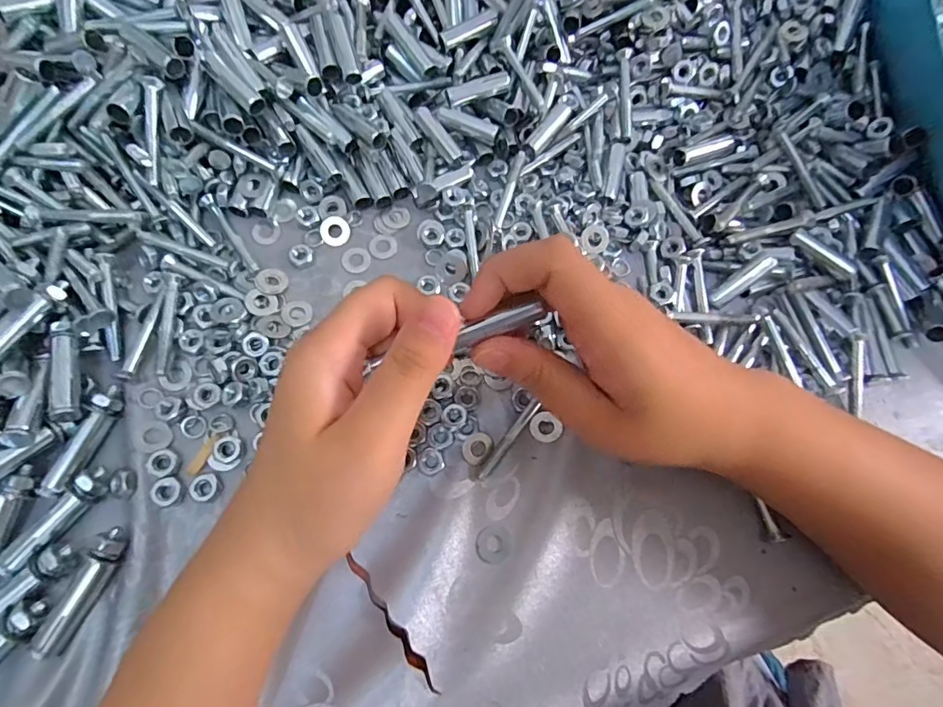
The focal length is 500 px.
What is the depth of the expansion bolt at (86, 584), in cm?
21.9
